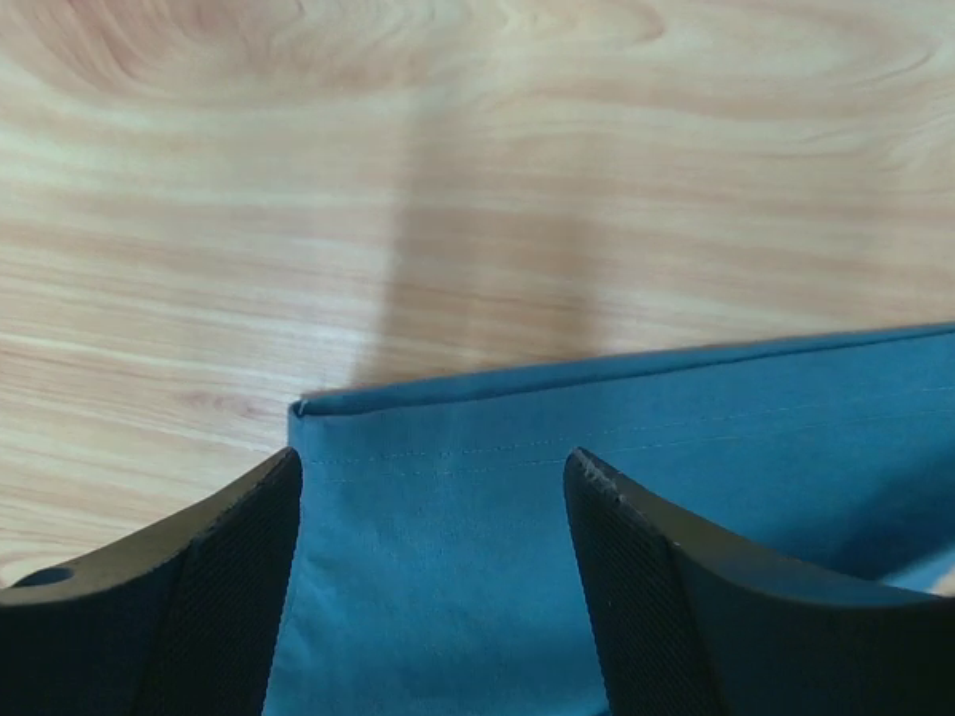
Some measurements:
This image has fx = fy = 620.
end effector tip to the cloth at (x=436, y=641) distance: 67 millimetres
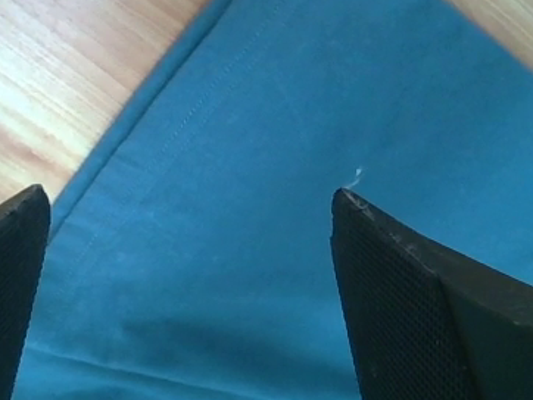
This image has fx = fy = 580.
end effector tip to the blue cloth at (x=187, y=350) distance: 153 millimetres
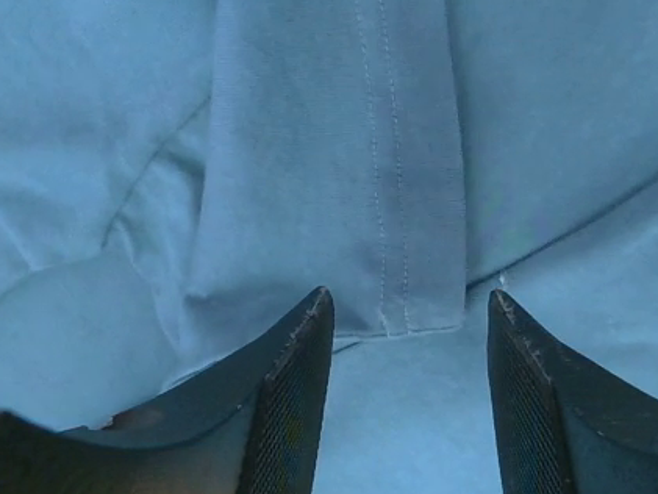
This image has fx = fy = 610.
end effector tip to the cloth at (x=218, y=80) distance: 75 millimetres
